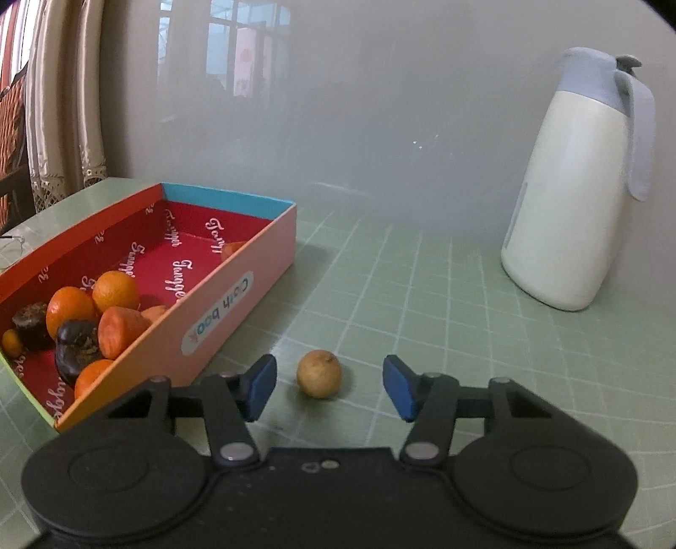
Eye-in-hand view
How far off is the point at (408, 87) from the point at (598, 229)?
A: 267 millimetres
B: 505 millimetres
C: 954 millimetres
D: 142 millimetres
A
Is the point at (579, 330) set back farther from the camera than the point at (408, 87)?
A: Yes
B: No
B
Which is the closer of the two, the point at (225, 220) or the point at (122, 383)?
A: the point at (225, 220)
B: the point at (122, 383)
B
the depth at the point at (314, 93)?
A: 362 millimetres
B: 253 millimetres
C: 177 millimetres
A
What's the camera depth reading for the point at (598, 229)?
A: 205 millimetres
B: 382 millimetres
A
